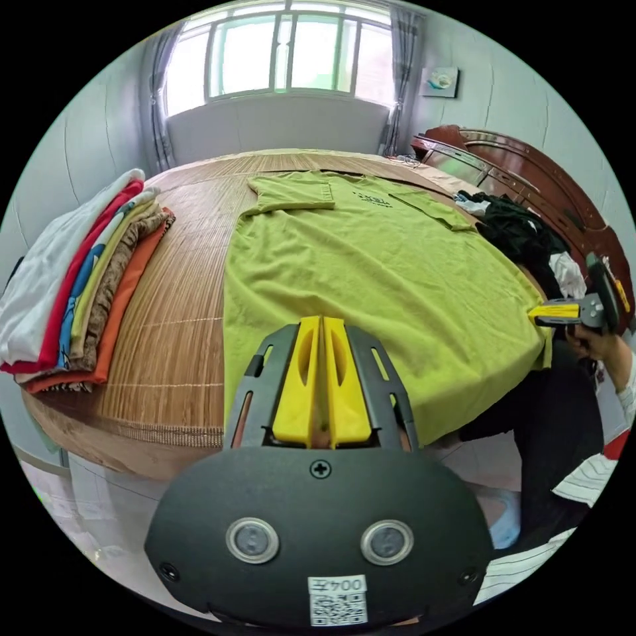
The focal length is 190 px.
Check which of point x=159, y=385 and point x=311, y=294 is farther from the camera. point x=311, y=294
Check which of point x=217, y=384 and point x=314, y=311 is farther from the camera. point x=314, y=311
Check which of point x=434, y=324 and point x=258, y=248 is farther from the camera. point x=258, y=248
